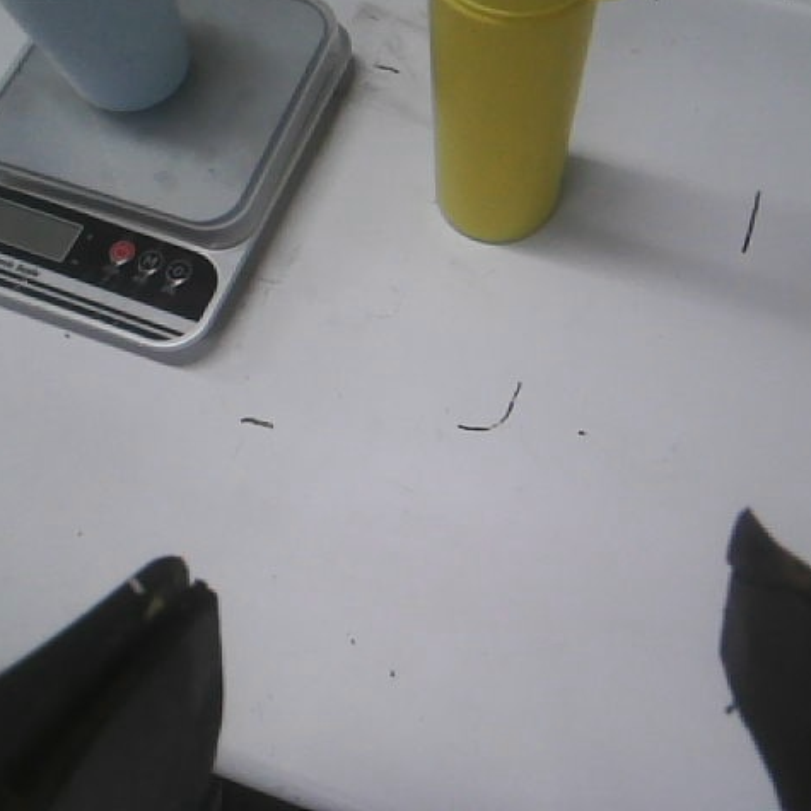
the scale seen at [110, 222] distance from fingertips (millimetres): 341
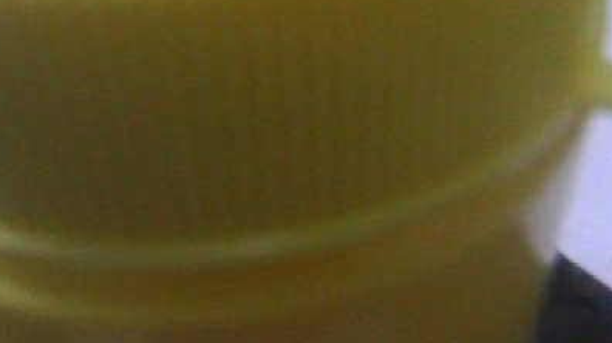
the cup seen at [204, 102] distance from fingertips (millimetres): 38
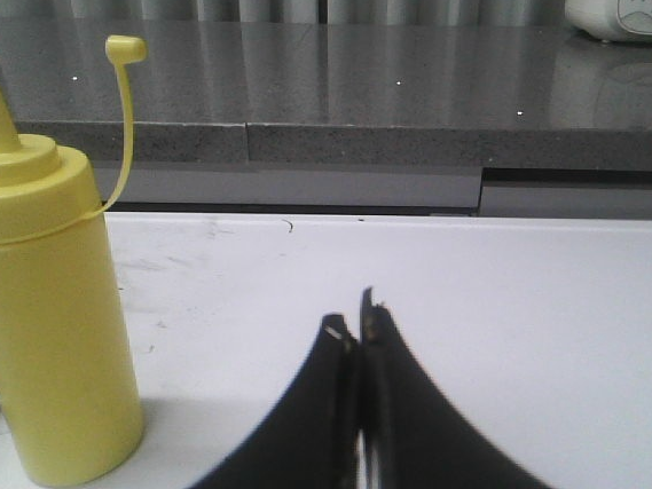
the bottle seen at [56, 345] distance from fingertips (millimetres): 191
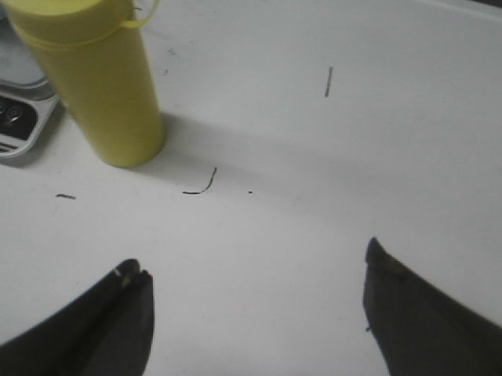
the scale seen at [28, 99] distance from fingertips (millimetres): 288
